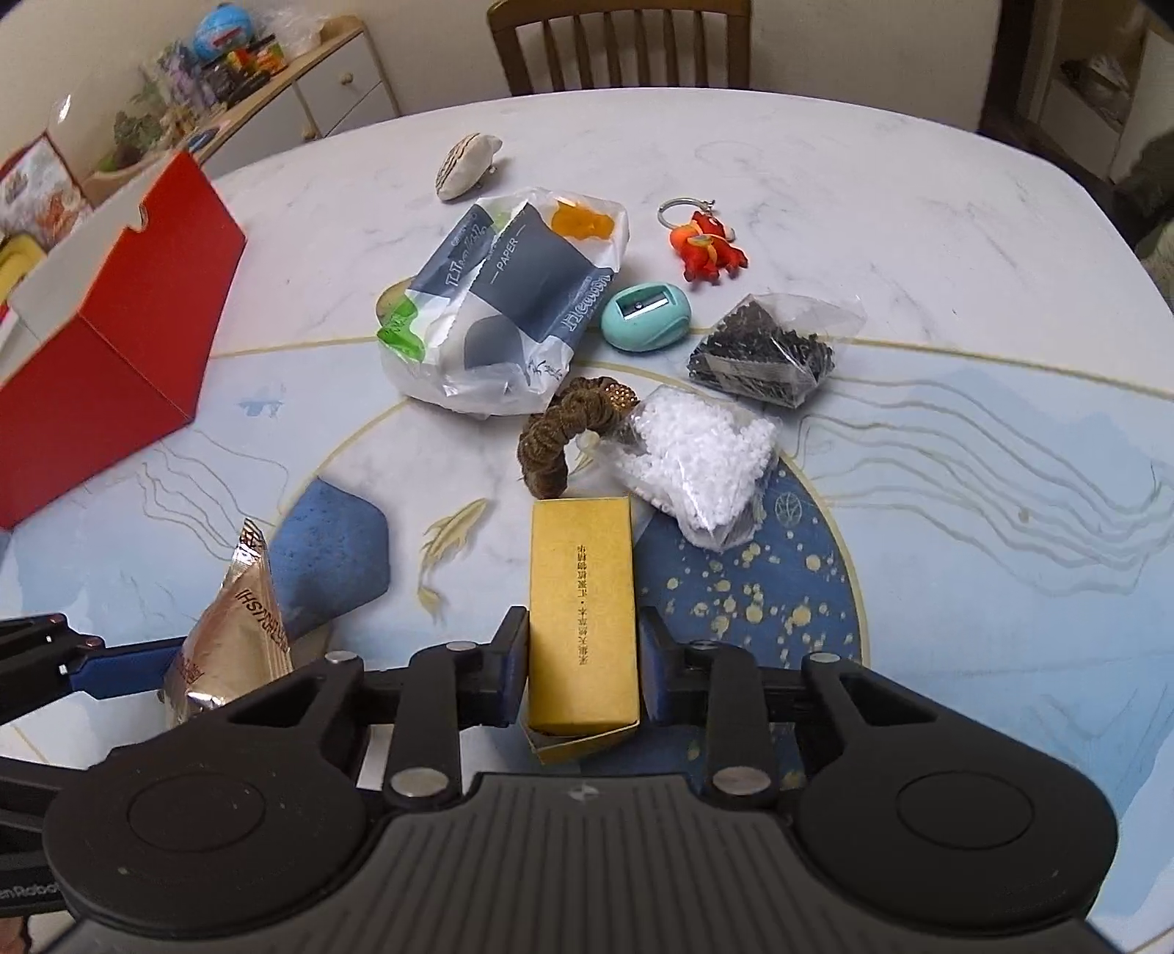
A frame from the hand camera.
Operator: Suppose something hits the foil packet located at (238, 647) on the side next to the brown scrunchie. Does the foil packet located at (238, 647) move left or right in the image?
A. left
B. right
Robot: A
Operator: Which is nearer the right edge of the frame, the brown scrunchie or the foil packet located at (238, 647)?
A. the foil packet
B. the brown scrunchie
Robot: B
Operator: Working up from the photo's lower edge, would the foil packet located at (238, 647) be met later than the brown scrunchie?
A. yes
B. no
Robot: B
